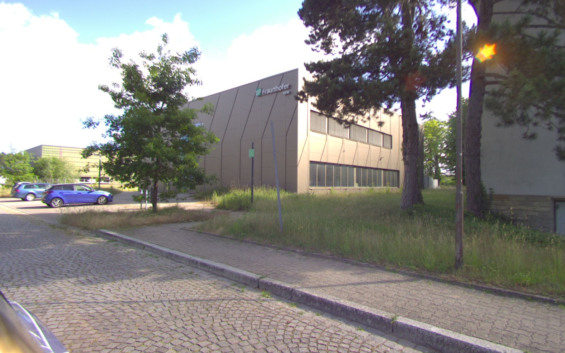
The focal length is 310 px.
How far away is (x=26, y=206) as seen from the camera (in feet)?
71.7

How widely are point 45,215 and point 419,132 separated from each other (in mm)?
18244

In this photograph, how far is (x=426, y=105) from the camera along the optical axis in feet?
28.4

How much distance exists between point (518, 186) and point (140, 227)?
16.4 metres

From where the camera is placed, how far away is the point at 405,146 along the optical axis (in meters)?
15.1

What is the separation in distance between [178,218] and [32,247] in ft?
14.8

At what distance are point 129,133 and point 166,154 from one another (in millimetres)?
1693

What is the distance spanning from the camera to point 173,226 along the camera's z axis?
10333mm

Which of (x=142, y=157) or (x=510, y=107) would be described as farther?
(x=142, y=157)

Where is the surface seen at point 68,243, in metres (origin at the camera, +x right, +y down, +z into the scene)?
(-5.38, 1.64, 7.87)

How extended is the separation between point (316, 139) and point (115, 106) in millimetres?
16629

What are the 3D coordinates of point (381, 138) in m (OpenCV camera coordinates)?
(11.32, -4.28, 35.44)

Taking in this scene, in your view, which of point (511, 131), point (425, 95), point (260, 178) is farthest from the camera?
point (260, 178)

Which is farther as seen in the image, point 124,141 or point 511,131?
point 511,131

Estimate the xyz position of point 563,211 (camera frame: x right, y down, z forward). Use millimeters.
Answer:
(12549, 1502, 13829)

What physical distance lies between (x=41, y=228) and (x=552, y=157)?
817 inches

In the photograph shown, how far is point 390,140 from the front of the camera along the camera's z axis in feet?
122

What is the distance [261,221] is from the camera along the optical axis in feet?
27.5

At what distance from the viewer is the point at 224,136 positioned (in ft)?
97.0

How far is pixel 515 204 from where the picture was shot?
14652 millimetres

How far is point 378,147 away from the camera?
3439 cm

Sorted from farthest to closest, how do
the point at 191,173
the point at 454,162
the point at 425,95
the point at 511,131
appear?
the point at 454,162
the point at 511,131
the point at 191,173
the point at 425,95

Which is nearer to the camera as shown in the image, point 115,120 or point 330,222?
point 330,222
